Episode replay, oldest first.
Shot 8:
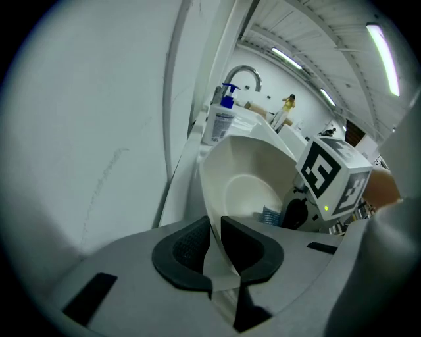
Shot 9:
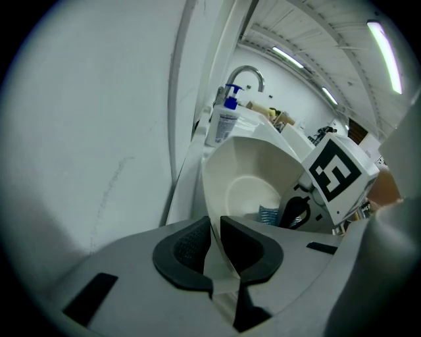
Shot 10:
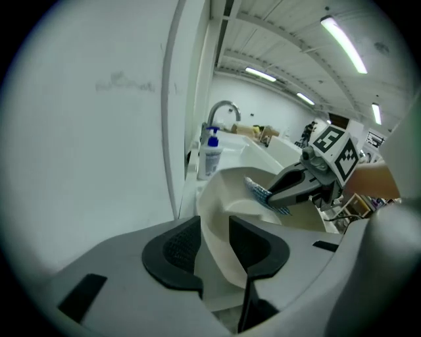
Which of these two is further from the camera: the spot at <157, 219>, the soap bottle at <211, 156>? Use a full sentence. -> Of the spot at <157, 219> and the soap bottle at <211, 156>, the camera is farther from the soap bottle at <211, 156>.
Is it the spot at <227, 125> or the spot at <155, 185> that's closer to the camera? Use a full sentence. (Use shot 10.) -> Between the spot at <155, 185> and the spot at <227, 125>, the nearer to the camera turns out to be the spot at <155, 185>.
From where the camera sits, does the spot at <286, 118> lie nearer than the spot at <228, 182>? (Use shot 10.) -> No
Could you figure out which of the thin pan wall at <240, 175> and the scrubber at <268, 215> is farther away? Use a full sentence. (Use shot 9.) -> Of the thin pan wall at <240, 175> and the scrubber at <268, 215>, the one sitting further away is the thin pan wall.
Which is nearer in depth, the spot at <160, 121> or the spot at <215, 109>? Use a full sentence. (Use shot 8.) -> Comparing the spot at <160, 121> and the spot at <215, 109>, the smaller distance from the camera belongs to the spot at <160, 121>.
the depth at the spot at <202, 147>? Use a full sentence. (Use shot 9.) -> The range from the camera to the spot at <202, 147> is 21.9 cm.
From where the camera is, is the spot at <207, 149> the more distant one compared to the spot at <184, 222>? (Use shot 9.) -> Yes
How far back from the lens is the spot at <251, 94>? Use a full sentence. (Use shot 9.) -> The spot at <251, 94> appears at a camera distance of 327.7 cm.
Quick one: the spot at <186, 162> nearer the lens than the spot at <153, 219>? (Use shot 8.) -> No
